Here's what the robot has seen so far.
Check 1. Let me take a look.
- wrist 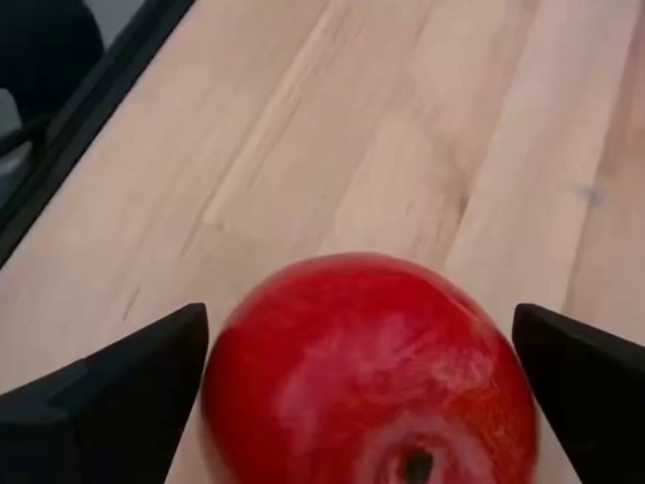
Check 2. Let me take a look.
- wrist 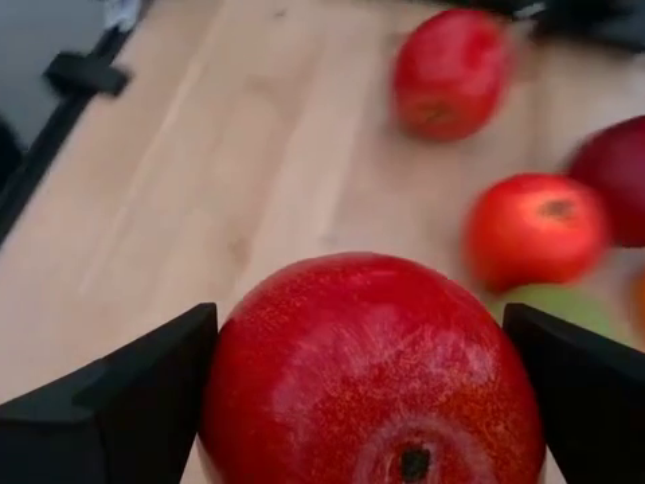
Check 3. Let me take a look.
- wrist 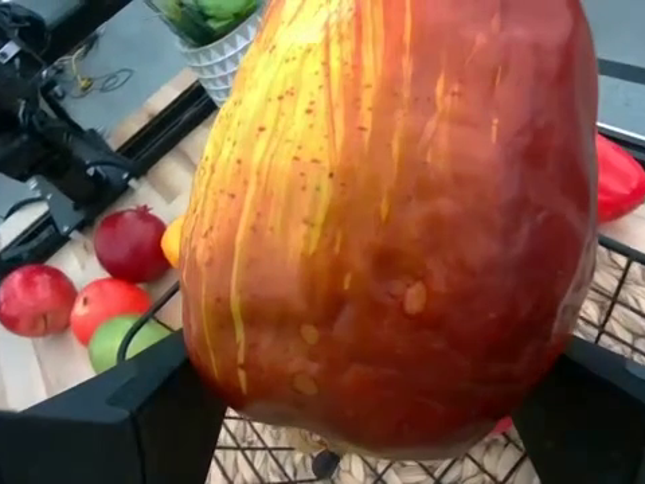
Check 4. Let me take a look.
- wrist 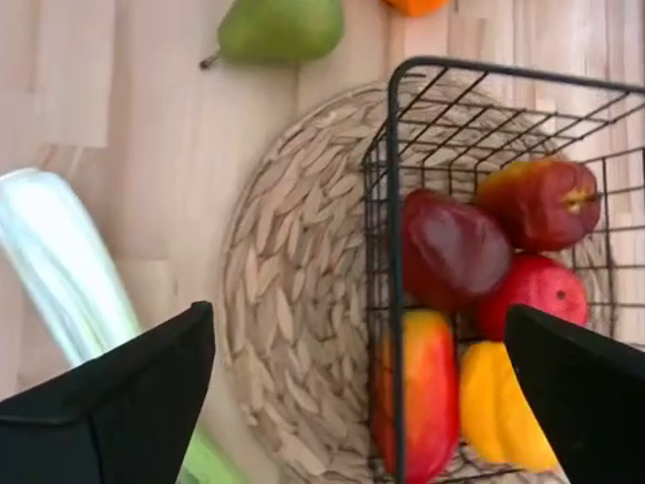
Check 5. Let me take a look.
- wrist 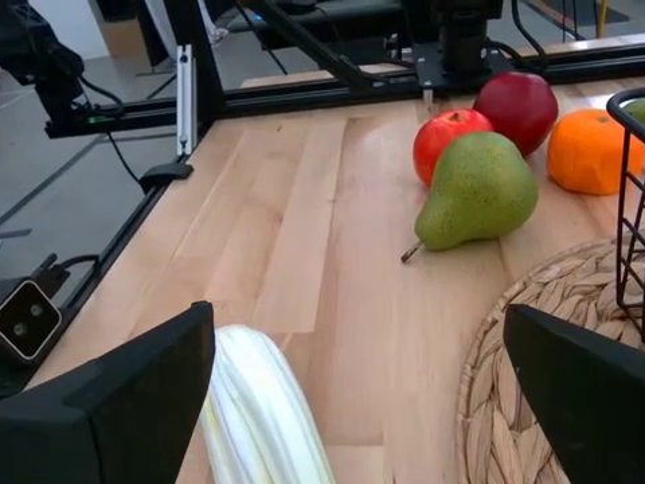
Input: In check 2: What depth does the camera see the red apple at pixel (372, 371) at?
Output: about 7.5 cm
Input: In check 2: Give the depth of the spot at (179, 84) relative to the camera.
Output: about 32.6 cm
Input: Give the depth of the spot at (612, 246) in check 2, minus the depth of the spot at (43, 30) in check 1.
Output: 10.4 cm
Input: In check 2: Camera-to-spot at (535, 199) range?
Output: about 23.0 cm
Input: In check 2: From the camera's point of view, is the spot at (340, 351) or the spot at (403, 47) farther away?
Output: the spot at (403, 47)
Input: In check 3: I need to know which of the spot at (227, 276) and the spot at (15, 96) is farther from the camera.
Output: the spot at (15, 96)
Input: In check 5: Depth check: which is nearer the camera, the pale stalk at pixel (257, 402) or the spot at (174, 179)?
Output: the pale stalk at pixel (257, 402)
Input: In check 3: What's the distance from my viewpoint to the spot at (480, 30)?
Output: about 6.1 cm
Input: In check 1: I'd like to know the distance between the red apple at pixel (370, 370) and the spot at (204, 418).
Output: about 3.7 cm
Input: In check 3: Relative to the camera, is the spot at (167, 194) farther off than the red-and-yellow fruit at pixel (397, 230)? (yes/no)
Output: yes
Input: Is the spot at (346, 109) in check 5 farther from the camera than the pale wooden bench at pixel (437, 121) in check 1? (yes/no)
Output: yes
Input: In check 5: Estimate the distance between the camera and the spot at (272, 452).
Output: about 18.9 cm
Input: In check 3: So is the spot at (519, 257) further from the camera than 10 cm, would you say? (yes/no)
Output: no
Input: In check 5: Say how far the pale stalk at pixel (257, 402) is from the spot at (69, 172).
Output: about 272.9 cm
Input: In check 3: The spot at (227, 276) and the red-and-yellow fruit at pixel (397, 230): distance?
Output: about 2.7 cm
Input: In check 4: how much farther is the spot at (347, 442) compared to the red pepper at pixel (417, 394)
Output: about 4.6 cm
